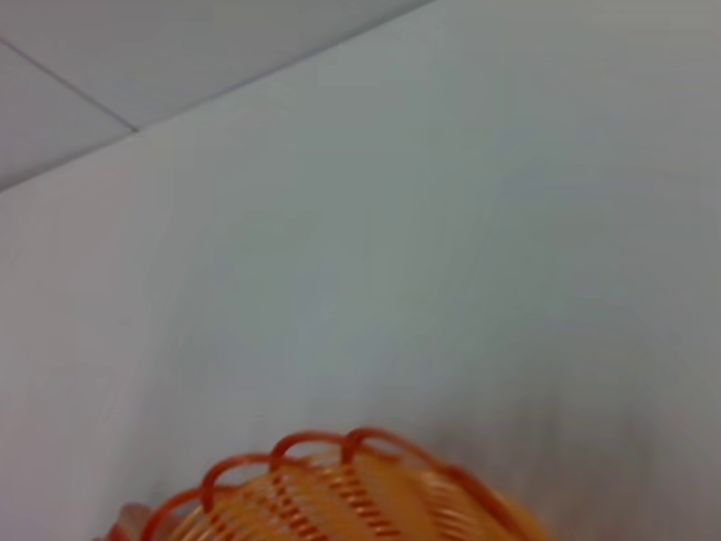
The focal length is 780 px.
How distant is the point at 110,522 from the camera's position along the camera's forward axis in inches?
14.80

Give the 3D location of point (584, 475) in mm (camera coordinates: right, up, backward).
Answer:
(68, -62, -235)

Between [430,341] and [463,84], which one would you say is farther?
[463,84]

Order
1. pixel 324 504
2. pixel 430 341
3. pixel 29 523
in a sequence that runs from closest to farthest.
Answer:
pixel 324 504 → pixel 430 341 → pixel 29 523

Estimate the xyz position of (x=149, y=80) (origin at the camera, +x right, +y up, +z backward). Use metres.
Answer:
(-0.127, 0.114, -0.480)

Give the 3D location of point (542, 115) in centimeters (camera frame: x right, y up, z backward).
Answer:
(7.2, 6.2, -31.0)

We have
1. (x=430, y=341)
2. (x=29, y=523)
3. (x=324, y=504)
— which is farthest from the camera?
(x=29, y=523)

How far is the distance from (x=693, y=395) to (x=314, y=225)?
7.83 inches

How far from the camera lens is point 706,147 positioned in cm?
25.6

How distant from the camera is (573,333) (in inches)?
10.18

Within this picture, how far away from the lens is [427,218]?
1.071ft

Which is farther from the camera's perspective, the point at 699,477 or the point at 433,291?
the point at 433,291

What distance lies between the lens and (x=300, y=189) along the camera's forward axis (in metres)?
0.394

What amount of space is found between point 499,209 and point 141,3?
0.234 metres

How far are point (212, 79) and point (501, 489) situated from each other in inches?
12.39

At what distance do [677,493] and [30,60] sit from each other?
0.433m

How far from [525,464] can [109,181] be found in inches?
15.14

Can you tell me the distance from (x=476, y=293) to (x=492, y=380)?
3.6cm

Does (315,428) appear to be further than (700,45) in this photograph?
Yes

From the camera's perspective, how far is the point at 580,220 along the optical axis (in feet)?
0.906

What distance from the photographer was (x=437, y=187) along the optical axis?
1.085 feet

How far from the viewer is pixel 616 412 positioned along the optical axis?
0.237 meters

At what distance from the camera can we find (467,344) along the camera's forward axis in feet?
0.935
